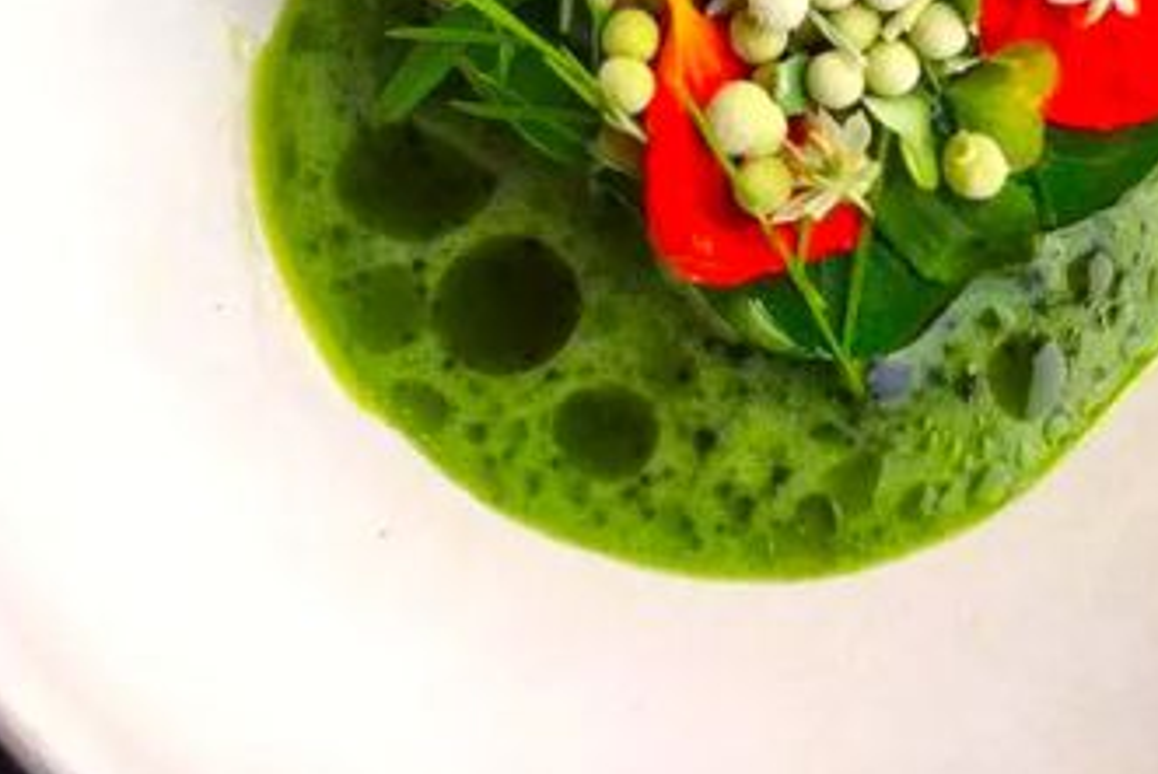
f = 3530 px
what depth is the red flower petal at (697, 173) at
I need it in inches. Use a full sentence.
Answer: The depth of the red flower petal at (697, 173) is 11.7 inches.
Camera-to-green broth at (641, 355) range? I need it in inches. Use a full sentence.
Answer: Measured from the camera, the green broth at (641, 355) is 12.6 inches away.
